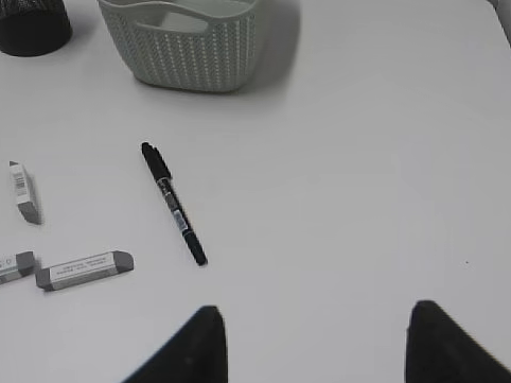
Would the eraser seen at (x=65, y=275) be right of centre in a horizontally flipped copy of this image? yes
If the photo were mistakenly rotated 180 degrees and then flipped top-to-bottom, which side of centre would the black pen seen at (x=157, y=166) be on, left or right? right
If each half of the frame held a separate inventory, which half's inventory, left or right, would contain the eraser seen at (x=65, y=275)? left
